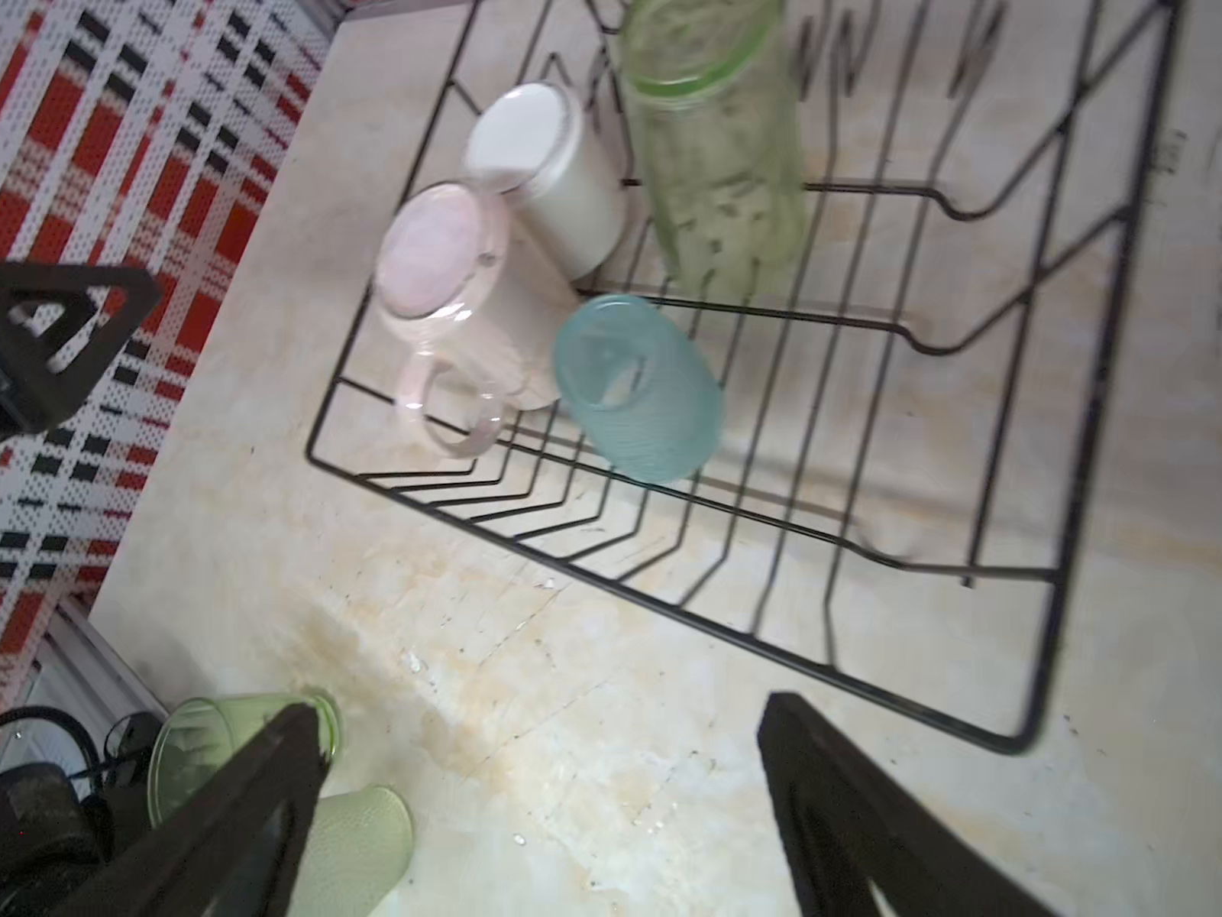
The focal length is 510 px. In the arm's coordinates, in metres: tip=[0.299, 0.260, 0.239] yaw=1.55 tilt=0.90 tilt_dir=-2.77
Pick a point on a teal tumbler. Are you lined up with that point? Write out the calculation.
Teal tumbler: at (639, 389)
Where the gripper would land if it went straight down: (713, 673)
Error right in the image ~ 0.000 m
Error up in the image ~ 0.109 m
Image right, in the arm's axes = (cos(yaw), sin(yaw)) = (cos(1.55), sin(1.55)) = (0.021, 1.000)
Image up, in the arm's axes = (-sin(yaw), cos(yaw)) = (-1.000, 0.021)
Move = error right * image right + error up * image up = 0.000 * (0.021, 1.000) + 0.109 * (-1.000, 0.021) = (-0.109, 0.002) m
Target = tip + move = (0.299, 0.260) + (-0.109, 0.002) = (0.190, 0.262) m
Length of the move = sqrt((-0.109)**2 + 0.002**2) = 0.109 m
Lined up (within 0.02 m)? 0.109 >= 0.02, so no
